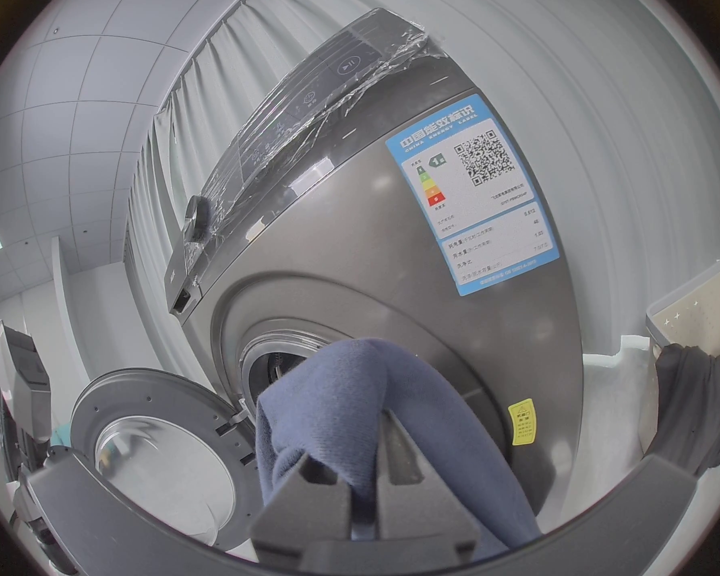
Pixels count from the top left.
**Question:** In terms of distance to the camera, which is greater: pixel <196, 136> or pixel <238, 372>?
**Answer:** pixel <196, 136>

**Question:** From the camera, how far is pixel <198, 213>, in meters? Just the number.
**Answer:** 0.195

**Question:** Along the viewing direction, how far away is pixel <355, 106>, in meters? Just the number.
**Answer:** 0.113

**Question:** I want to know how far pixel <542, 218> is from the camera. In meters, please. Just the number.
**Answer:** 0.092

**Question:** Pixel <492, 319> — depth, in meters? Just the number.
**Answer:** 0.117

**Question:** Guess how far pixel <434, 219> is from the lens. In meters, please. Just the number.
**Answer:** 0.118

